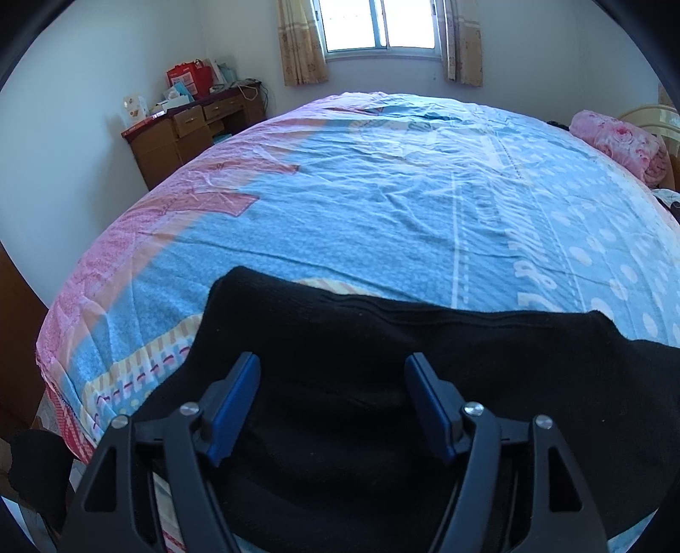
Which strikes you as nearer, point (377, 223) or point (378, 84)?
point (377, 223)

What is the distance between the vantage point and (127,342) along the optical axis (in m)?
0.145

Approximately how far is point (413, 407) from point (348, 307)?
58 millimetres

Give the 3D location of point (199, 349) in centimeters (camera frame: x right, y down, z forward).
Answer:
(-6.7, 3.0, 11.7)

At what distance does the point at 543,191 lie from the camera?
0.263 meters

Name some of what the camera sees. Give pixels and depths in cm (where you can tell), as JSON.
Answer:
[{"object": "black pants", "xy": [382, 362], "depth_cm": 11.6}, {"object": "pink blanket roll", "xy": [616, 141]}, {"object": "window", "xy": [378, 25]}, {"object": "wooden dresser", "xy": [191, 127], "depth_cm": 128.1}, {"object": "bed", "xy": [382, 204], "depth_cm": 24.8}]

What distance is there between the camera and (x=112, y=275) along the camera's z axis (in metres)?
0.202

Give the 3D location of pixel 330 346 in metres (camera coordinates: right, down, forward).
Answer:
(-0.001, 0.025, 0.118)

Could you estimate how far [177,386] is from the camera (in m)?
0.104

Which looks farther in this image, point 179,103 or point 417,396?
point 179,103

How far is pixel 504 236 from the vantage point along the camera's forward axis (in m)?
0.200

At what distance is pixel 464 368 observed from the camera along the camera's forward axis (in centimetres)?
11.1

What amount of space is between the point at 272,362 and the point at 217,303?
41mm

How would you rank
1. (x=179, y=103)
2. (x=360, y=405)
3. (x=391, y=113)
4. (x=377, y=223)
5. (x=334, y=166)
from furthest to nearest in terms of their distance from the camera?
(x=179, y=103), (x=391, y=113), (x=334, y=166), (x=377, y=223), (x=360, y=405)

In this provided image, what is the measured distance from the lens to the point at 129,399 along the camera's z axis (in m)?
0.115

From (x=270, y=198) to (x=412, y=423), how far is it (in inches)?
10.12

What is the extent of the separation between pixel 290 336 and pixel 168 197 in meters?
0.329

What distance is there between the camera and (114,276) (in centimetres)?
20.0
